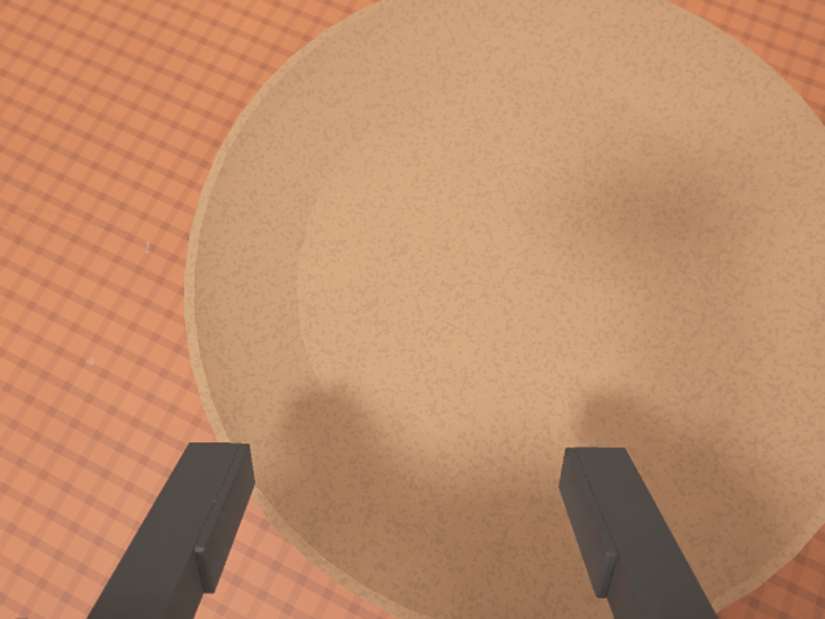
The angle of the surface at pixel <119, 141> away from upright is 90°.
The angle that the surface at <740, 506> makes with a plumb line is 63°.
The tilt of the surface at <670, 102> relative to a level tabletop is 25°.
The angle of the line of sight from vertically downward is 13°.
